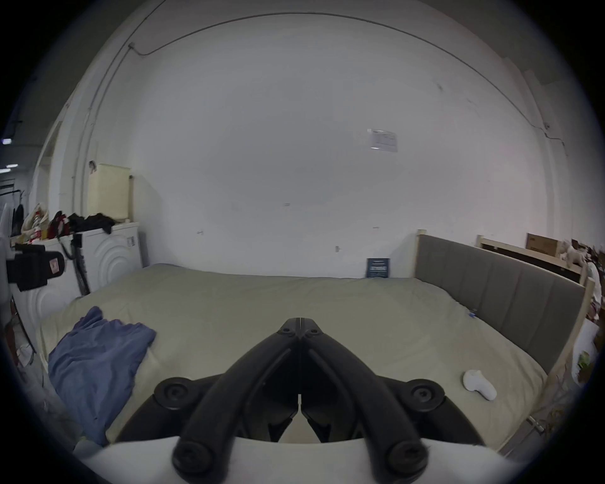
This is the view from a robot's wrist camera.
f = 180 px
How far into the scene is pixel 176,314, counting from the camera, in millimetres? I'd say 569 millimetres.
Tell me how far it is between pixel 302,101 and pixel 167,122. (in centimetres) Estimated: 114.1 centimetres.
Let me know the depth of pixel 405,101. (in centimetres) Roughly 97.9 centimetres from the viewpoint.
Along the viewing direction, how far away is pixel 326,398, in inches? 2.5 inches or so.
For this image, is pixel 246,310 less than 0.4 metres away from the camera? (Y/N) N
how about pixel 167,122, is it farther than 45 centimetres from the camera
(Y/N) Y
